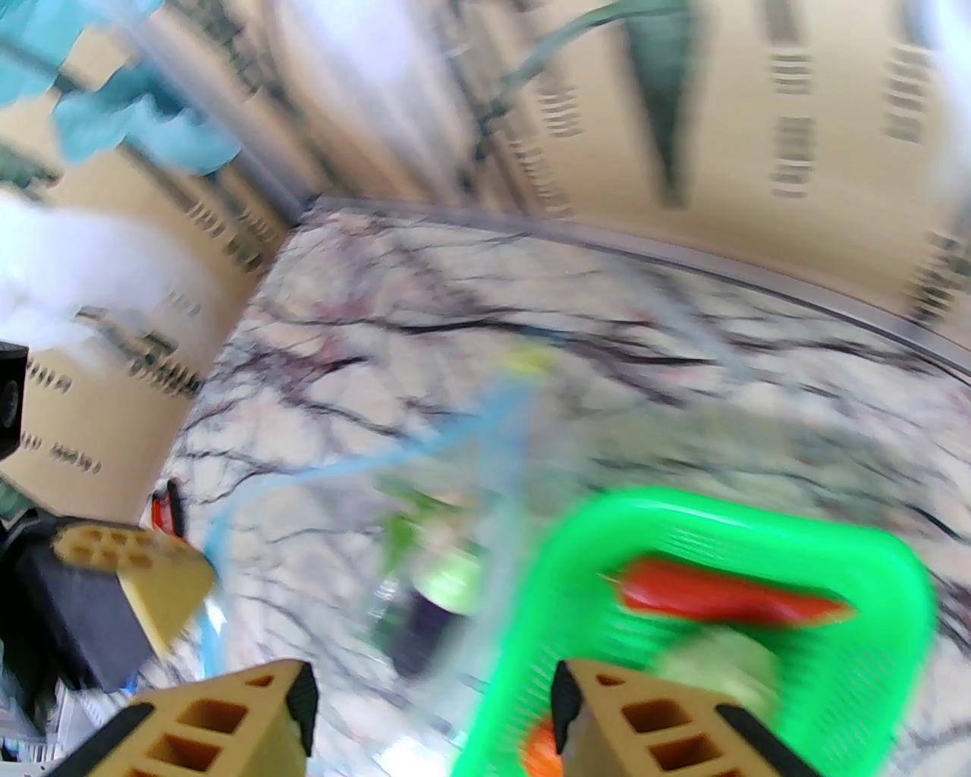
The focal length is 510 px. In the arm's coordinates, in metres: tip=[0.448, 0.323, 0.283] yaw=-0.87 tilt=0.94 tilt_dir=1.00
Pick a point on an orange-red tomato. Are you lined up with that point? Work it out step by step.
Orange-red tomato: at (537, 756)
Spot straight below the gripper: (590, 606)
Gap right in the picture ≈ -0.029 m
Gap up in the picture ≈ -0.099 m
Picture right, in the arm's axes = (cos(yaw), sin(yaw)) = (cos(-0.87), sin(-0.87)) = (0.645, -0.764)
Picture up, in the arm's axes = (-sin(yaw), cos(yaw)) = (0.764, 0.645)
Move = gap right * picture right + gap up * picture up = -0.029 * (0.645, -0.764) + (-0.099) * (0.764, 0.645) = (-0.094, -0.042) m
New position = tip + move = (0.448, 0.323) + (-0.094, -0.042) = (0.354, 0.281) m
Length of the move = sqrt((-0.094)^2 + (-0.042)^2) = 0.103 m
Lined up (within 0.02 m)? 0.103 >= 0.02, so no
